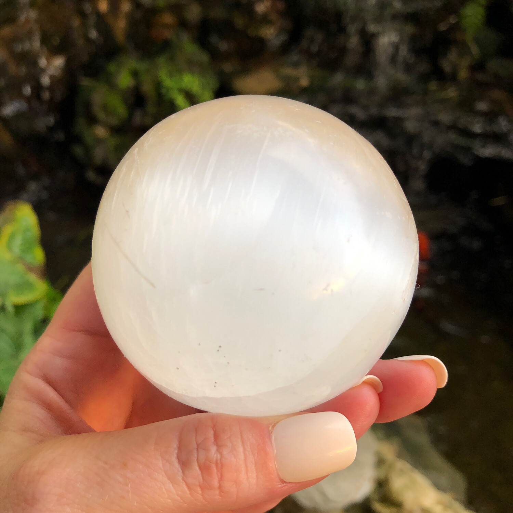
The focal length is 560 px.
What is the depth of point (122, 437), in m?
0.14
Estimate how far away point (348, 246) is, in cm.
12.6
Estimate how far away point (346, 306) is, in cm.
12.8
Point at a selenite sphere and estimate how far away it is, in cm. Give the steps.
Location: (254, 257)
Edge pixels: (95, 247), (415, 267)
Size in pixels = sqrt((415 - 95)^2 + (267 - 247)^2) = 321 px
Real size ≈ 7.4 cm
Distance = focal length * real size / size in pixels = 560 * 7.4 / 321 = 12.9 cm
